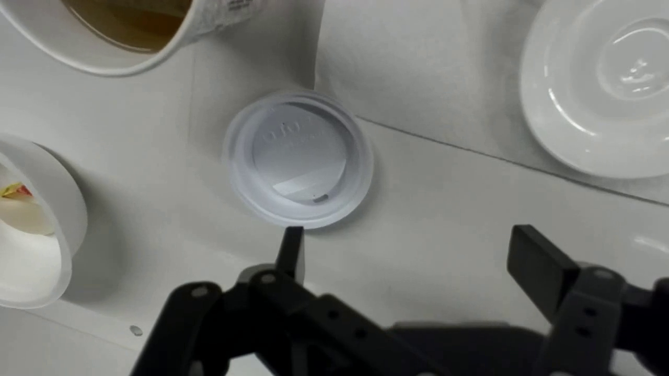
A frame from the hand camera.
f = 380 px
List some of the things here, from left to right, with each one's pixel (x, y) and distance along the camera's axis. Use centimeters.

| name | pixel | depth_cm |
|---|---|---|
| white bowl | [35, 270] | 32.8 |
| paper cup | [49, 24] | 14.2 |
| white plastic cup lid | [300, 159] | 25.8 |
| white paper napkin | [446, 71] | 21.5 |
| white saucer | [595, 73] | 19.9 |

